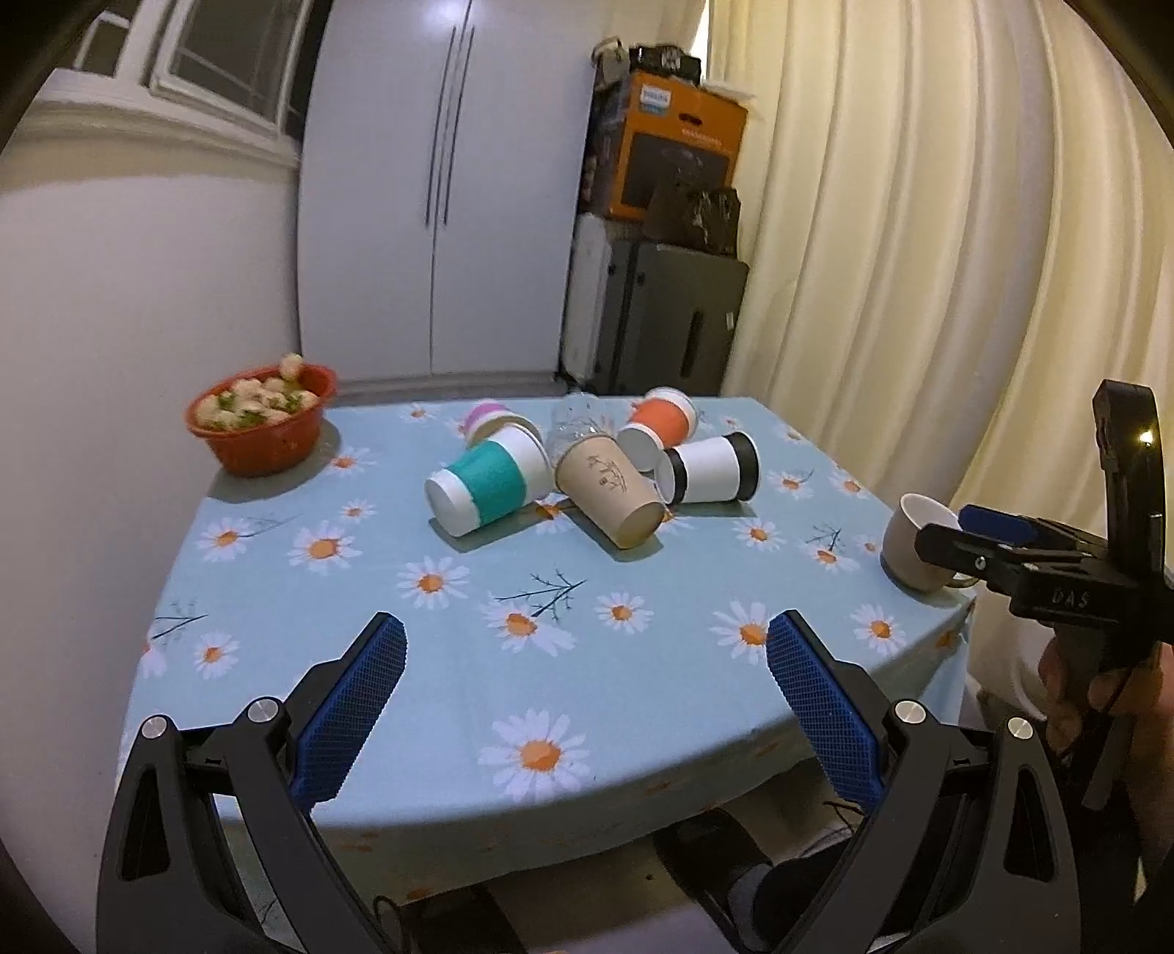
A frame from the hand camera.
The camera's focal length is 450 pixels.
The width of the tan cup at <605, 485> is 5.8 cm.
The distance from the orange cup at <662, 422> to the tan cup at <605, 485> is 14.6 cm.
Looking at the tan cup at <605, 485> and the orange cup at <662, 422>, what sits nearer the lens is the tan cup.
